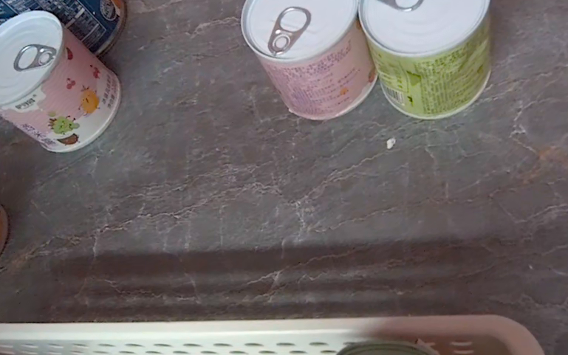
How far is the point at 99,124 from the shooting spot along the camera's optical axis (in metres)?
0.41

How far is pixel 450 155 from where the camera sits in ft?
0.97

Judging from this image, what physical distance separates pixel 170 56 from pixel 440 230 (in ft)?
0.85

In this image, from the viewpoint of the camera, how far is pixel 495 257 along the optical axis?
259mm

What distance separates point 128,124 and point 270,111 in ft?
0.38

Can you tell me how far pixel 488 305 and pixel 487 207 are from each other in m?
0.05

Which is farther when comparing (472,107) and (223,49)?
(223,49)

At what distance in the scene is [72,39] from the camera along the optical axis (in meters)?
0.39

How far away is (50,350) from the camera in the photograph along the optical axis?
0.912ft

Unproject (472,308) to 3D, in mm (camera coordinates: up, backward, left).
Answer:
(-66, -253, -102)

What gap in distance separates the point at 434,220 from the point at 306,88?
11.0 centimetres

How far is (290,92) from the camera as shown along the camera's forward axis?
12.77 inches

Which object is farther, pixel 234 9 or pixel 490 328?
pixel 234 9

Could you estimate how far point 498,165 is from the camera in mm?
280

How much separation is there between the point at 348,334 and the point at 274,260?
0.398ft

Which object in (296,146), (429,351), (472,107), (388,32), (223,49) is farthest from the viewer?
(223,49)

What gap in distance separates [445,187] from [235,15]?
0.741 ft

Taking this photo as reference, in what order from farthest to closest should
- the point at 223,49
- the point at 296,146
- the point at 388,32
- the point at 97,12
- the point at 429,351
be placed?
the point at 97,12 → the point at 223,49 → the point at 296,146 → the point at 388,32 → the point at 429,351

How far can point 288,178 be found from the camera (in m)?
0.33

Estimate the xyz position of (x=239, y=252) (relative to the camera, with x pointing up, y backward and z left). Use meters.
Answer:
(-0.044, -0.323, 0.025)

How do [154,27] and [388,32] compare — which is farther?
[154,27]

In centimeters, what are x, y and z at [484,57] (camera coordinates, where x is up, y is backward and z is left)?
(6.8, -28.6, -12.3)

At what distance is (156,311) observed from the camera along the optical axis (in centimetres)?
32.7
